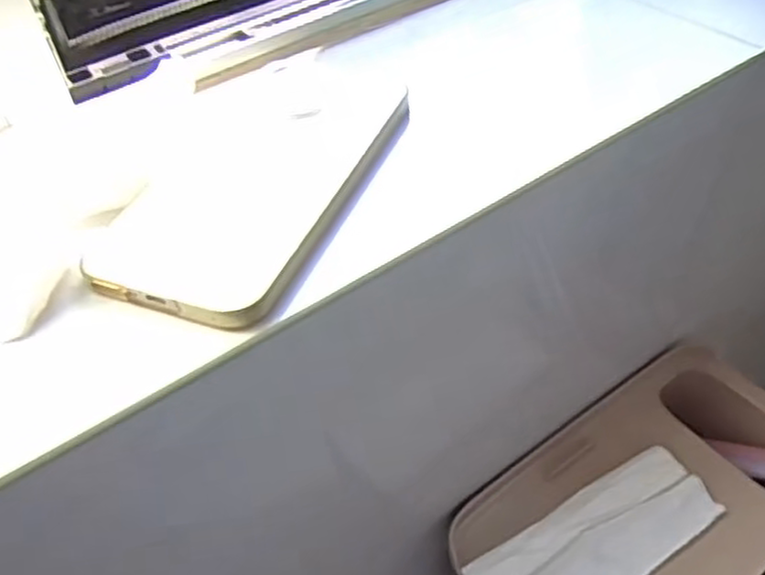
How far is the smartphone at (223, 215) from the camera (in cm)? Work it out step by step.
Edges: (384, 77), (184, 318)
True size across the line of sight ≈ 13.0 cm
Size in pixels = √((384 - 184)² + (318 - 77)²) = 313 px
Focal length ≈ 730 px
Distance from the camera = focal length × true size / size in pixels = 730 × 13.0 / 313 = 30.3 cm
